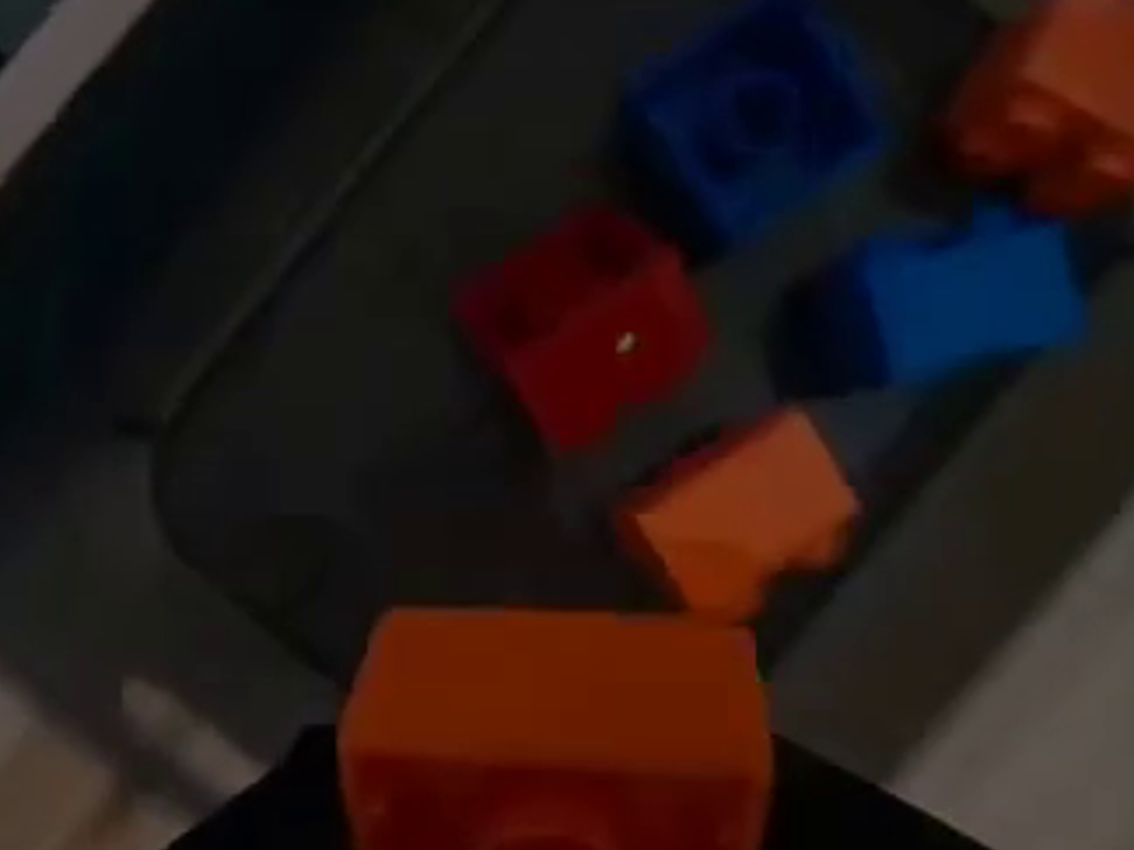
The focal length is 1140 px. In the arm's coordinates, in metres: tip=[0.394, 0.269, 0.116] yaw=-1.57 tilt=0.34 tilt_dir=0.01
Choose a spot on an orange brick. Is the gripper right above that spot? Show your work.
Orange brick: at (554, 729)
Spot straight below the gripper: (560, 792)
Offset right in the image: about -0.002 m
Offset up in the image: about 0.009 m
Image right, in the arm's axes = (cos(yaw), sin(yaw)) = (cos(-1.57), sin(-1.57)) = (0.001, -1.000)
Image up, in the arm's axes = (-sin(yaw), cos(yaw)) = (1.000, 0.001)
Move = offset right * image right + offset up * image up = -0.002 * (0.001, -1.000) + 0.009 * (1.000, 0.001) = (0.009, 0.002) m
Target = tip + move = (0.394, 0.269) + (0.009, 0.002) = (0.403, 0.271) m
Distance to move = sqrt(0.009^2 + 0.002^2) = 0.009 m
Lined up (within 0.02 m)? 0.009 < 0.02, so yes
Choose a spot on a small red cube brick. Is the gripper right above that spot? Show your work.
Small red cube brick: at (582, 316)
Spot straight below the gripper: (560, 792)
Offset right in the image: about 0.009 m
Offset up in the image: about 0.062 m
Image right, in the arm's axes = (cos(yaw), sin(yaw)) = (cos(-1.57), sin(-1.57)) = (0.001, -1.000)
Image up, in the arm's axes = (-sin(yaw), cos(yaw)) = (1.000, 0.001)
Move = offset right * image right + offset up * image up = 0.009 * (0.001, -1.000) + 0.062 * (1.000, 0.001) = (0.062, -0.009) m
Target = tip + move = (0.394, 0.269) + (0.062, -0.009) = (0.456, 0.260) m
Distance to move = sqrt(0.062^2 + (-0.009)^2) = 0.063 m
Lined up (within 0.02 m)? 0.063 >= 0.02, so no
